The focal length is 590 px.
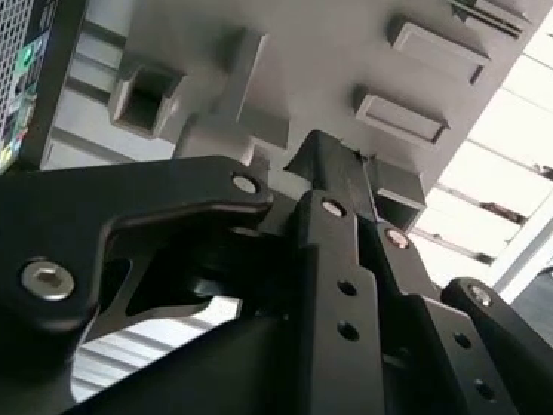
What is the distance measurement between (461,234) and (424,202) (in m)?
0.08

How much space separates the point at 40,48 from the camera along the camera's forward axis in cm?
33.9

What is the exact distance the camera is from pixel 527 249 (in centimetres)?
42.8

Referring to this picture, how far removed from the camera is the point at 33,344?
7.0cm

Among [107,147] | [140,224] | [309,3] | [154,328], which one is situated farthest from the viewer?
[154,328]

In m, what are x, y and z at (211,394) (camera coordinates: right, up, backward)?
(-0.008, -0.023, -0.074)

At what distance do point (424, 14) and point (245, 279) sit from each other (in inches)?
10.44

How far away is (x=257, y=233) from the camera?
11.5cm

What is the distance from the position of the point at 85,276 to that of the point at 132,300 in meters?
0.03

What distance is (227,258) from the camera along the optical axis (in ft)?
0.37

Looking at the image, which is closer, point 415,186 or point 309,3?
point 309,3

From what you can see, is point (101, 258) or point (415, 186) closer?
point (101, 258)

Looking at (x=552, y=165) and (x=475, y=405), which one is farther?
(x=552, y=165)

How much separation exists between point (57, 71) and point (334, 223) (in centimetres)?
28.7

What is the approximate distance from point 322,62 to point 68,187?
278mm

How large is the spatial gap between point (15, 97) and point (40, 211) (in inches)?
10.84

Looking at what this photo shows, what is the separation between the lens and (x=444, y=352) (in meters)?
0.09

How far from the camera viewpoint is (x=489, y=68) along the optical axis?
1.122 ft

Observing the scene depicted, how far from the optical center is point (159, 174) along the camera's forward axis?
0.11 m

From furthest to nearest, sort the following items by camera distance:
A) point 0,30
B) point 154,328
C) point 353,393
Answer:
point 154,328
point 0,30
point 353,393

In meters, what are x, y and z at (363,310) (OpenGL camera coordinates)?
(0.014, -0.016, -0.094)

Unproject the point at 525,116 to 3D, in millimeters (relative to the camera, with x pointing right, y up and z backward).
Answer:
(159, 58, -370)

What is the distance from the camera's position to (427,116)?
360 millimetres
